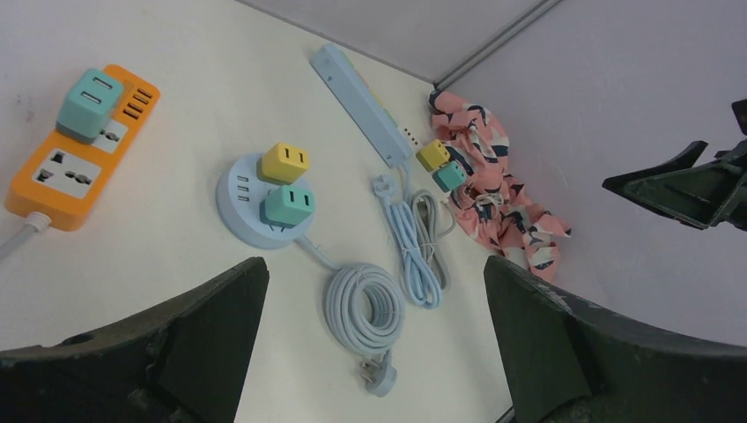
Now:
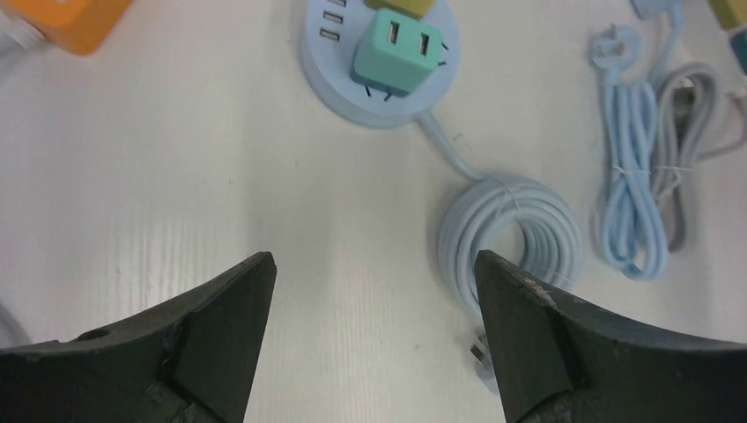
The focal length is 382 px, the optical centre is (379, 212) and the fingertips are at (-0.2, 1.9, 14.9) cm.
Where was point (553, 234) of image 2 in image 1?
[386, 291]
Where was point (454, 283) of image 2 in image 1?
[344, 334]
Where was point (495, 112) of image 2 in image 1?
[335, 229]
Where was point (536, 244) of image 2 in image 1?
[377, 300]
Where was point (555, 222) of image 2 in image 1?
[386, 284]
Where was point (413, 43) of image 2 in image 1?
[301, 200]
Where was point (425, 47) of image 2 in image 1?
[307, 201]
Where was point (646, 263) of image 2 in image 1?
[433, 298]
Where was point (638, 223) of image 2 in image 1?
[422, 277]
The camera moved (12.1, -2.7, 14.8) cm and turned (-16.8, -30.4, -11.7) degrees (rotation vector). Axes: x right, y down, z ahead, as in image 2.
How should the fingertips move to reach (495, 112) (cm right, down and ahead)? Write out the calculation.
Match in image 1: (335, 229)
Lens distortion: small
Without the rotation = (335, 229) rotated by (16.8, 30.4, 11.7) degrees = (560, 122)
Parallax in x = 560 - 495 = 65 px
Pixels from centre = 560 - 379 = 181 px
Depth = (focal length * move right - pixels from centre * move ahead) / parallax = (382 * 12.1 - 181 * 14.8) / 65 = (4622.2 - 2678.8) / 65 = 1943.4 / 65 = 29.9 cm
Right of the camera = (x - centre x) * depth / focal length = (495 - 379) * 29.9 / 382 = 9.1 cm
Down from the camera = (y - centre y) * depth / focal length = (112 - 212) * 29.9 / 382 = -7.8 cm
Offset = (right, down, depth) - fingertips = (9.1, -7.8, 29.9) - (-0.2, 1.9, 14.9) = (9.3, -9.7, 15.0) cm
Between the fingers? no
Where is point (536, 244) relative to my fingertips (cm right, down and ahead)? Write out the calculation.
Match in image 1: (377, 300)
Lens distortion: small
Without the rotation = (377, 300) rotated by (16.8, 30.4, 11.7) degrees = (588, 209)
Parallax in x = 588 - 536 = 52 px
Pixels from centre = 588 - 379 = 209 px
Depth = (focal length * move right - pixels from centre * move ahead) / parallax = (382 * 12.1 - 209 * 14.8) / 52 = (4622.2 - 3093.2) / 52 = 1529 / 52 = 29.4 cm
Right of the camera = (x - centre x) * depth / focal length = (536 - 379) * 29.4 / 382 = 12.1 cm
Down from the camera = (y - centre y) * depth / focal length = (244 - 212) * 29.4 / 382 = 2.5 cm
Offset = (right, down, depth) - fingertips = (12.1, 2.5, 29.4) - (-0.2, 1.9, 14.9) = (12.3, 0.6, 14.5) cm
Between the fingers? no
